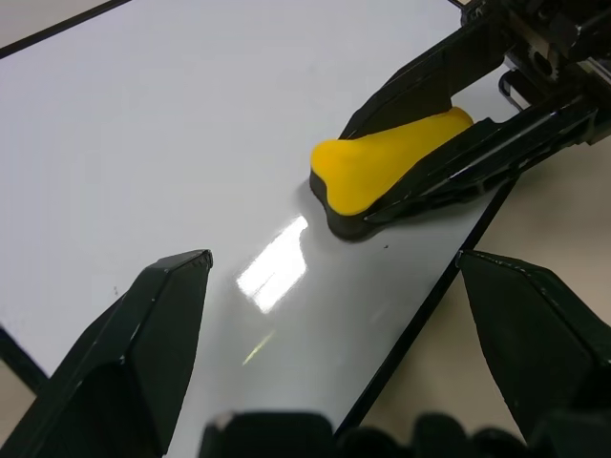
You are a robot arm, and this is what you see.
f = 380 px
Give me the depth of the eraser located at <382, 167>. About 0.136 m
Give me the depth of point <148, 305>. About 0.066 m
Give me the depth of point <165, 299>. About 0.070 m
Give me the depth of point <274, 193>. About 0.150 m
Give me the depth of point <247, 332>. About 0.121 m
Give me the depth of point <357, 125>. About 0.141 m
